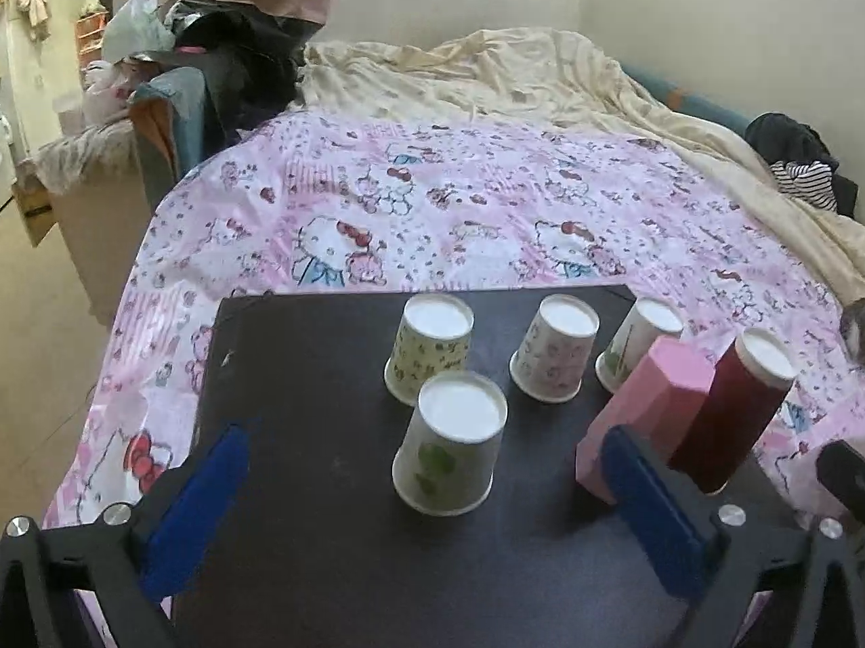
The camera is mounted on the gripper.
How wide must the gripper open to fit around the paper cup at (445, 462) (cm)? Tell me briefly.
The paper cup at (445, 462) is approximately 5.6cm in width.
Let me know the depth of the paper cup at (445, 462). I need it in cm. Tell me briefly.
The paper cup at (445, 462) has a depth from the camera of 22.7cm.
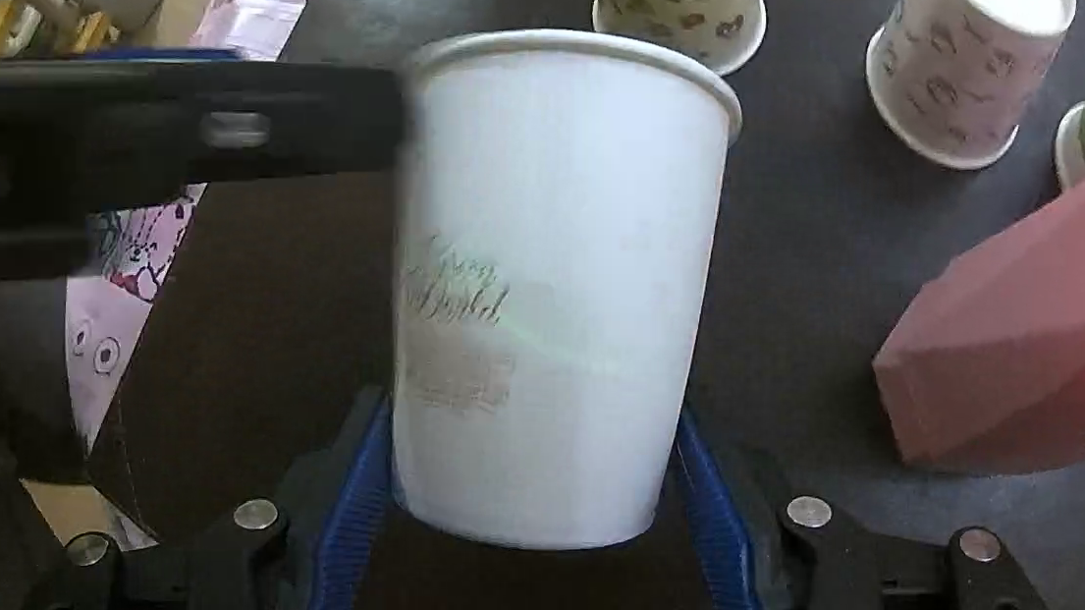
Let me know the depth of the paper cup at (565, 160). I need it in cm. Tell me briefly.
The paper cup at (565, 160) has a depth from the camera of 9.6cm.
